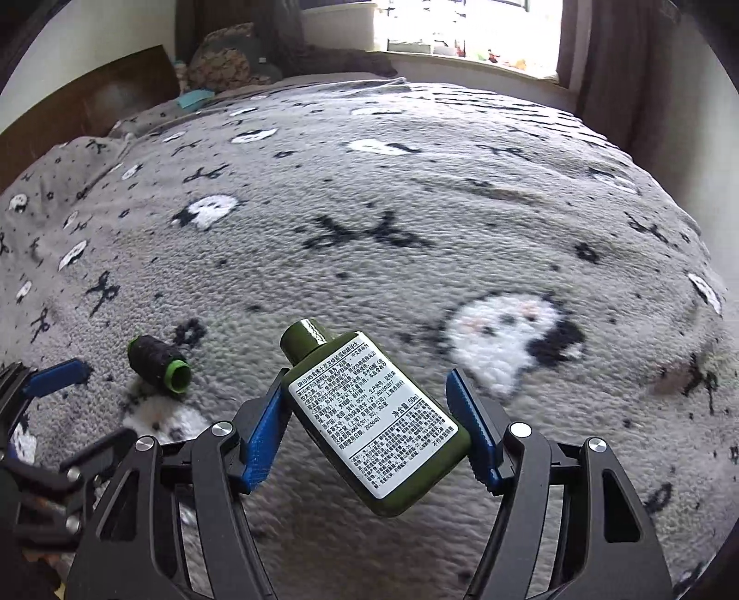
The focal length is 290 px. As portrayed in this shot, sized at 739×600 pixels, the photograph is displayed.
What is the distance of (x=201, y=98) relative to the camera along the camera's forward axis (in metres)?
0.866

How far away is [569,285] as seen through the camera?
17.4 cm

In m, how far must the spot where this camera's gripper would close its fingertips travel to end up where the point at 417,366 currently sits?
0.030

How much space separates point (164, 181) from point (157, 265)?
0.852ft

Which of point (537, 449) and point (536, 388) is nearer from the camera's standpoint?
point (537, 449)

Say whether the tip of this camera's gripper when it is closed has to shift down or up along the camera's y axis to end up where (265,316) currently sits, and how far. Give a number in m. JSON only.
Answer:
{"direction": "up", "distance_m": 0.028}

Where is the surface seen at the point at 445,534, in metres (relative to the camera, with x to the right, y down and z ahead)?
(0.034, 0.101, 0.090)

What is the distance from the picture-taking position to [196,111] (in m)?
0.828

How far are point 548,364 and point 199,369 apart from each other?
20.6cm

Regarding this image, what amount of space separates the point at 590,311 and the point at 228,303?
0.257 metres

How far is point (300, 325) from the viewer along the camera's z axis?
0.366 ft

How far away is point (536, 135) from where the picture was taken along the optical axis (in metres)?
0.385

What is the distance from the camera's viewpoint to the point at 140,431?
0.118 metres

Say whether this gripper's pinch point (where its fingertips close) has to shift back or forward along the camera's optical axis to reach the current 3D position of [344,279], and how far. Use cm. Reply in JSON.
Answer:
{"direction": "forward", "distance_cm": 5.6}

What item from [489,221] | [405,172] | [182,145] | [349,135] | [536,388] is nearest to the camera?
[536,388]

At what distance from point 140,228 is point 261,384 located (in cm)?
29.8

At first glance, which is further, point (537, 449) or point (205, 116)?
point (205, 116)

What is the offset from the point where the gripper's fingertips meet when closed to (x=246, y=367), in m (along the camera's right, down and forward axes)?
(-0.070, 0.000, 0.019)

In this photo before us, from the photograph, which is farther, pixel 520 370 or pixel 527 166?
pixel 527 166

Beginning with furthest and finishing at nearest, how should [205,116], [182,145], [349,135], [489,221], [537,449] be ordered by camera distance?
[205,116]
[182,145]
[349,135]
[489,221]
[537,449]

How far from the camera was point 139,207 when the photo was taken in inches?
12.08

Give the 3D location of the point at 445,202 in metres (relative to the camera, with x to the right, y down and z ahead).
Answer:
(0.069, -0.090, 0.238)

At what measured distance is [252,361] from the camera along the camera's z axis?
0.150 m

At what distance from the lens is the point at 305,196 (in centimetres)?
25.3

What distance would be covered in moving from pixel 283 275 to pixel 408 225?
105mm

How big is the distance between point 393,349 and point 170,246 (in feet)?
0.788

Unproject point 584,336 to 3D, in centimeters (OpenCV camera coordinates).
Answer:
(14.3, 2.2, 14.7)
